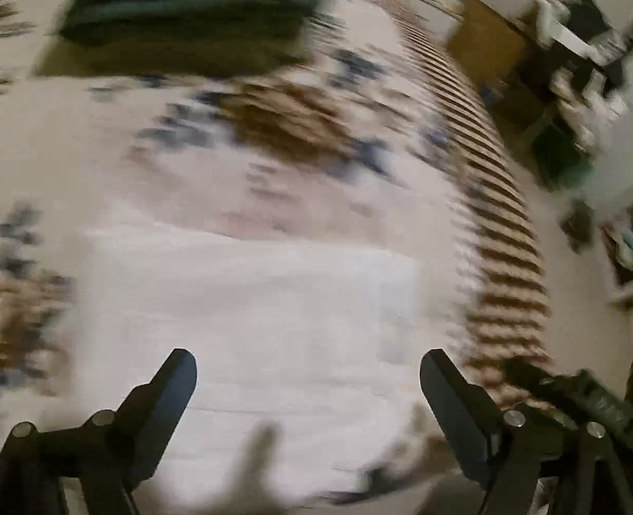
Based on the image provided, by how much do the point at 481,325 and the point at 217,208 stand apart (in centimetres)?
27.9

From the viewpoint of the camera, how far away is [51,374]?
166mm

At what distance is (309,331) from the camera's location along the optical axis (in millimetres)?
247

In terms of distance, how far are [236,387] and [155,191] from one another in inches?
7.05

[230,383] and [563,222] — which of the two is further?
[563,222]

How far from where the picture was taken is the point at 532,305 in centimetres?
33.5

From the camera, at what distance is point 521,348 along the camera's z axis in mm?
302

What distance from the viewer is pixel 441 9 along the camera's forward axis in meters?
1.112

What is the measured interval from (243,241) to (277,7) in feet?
0.903

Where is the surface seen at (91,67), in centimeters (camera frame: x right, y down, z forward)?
(-27.4, -23.6, 26.8)

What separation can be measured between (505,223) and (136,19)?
1.736ft

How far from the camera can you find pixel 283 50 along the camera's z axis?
13.62 inches

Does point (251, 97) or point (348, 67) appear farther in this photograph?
point (348, 67)

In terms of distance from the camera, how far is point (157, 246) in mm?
240

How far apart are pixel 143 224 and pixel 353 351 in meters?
0.205

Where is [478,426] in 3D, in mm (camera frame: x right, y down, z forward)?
(44, 45, 69)

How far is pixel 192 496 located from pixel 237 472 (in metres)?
0.040

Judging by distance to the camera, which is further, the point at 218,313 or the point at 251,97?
the point at 251,97

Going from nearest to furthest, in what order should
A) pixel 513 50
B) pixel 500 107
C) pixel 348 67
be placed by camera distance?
pixel 348 67 < pixel 513 50 < pixel 500 107

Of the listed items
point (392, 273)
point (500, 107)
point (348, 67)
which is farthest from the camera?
point (500, 107)

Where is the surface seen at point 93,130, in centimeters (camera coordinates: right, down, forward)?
(-22.4, -12.9, 24.7)

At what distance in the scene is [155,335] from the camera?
0.209m

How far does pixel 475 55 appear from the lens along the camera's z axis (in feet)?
4.212
